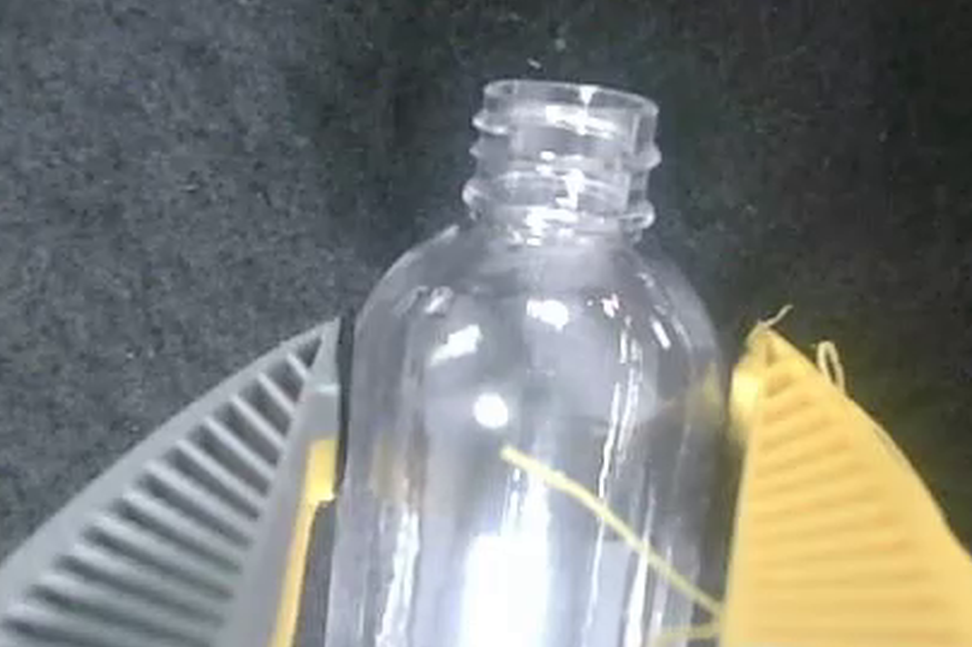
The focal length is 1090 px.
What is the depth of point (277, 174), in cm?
14.2
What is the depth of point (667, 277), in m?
0.116
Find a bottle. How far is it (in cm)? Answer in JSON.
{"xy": [494, 616], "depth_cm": 11.0}
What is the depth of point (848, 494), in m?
0.101
